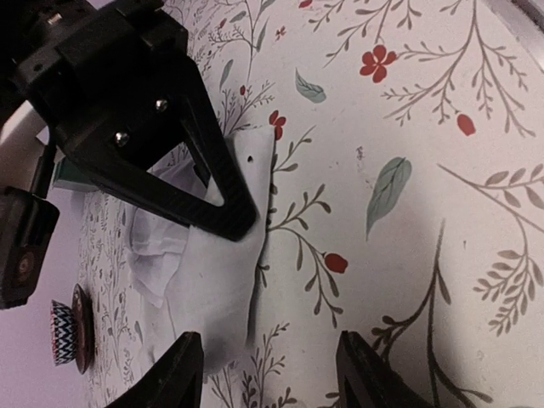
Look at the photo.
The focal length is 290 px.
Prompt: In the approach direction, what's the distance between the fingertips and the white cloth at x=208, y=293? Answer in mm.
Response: 26 millimeters

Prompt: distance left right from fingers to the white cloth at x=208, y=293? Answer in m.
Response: left 0.026 meters

